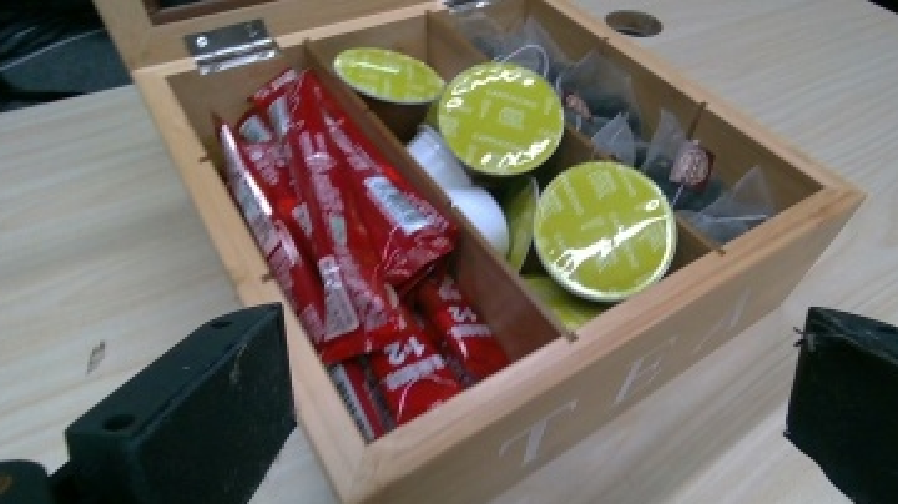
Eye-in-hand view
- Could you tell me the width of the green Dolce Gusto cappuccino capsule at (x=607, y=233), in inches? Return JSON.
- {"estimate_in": 2.0}
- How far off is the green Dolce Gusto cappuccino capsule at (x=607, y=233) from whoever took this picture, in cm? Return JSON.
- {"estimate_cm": 19.9}
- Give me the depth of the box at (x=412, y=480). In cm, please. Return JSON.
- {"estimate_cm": 14.5}
